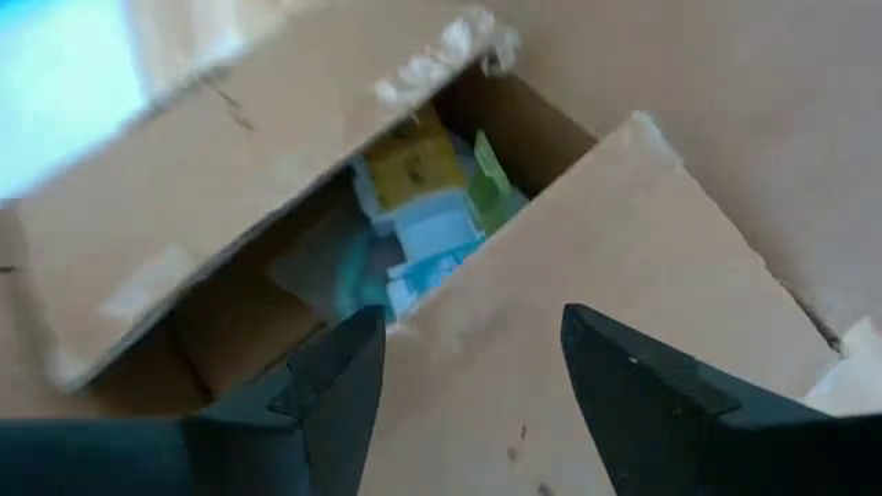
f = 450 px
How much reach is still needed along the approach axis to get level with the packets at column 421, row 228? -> 11.3 centimeters
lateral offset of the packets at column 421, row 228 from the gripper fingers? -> Left by 1.8 centimeters
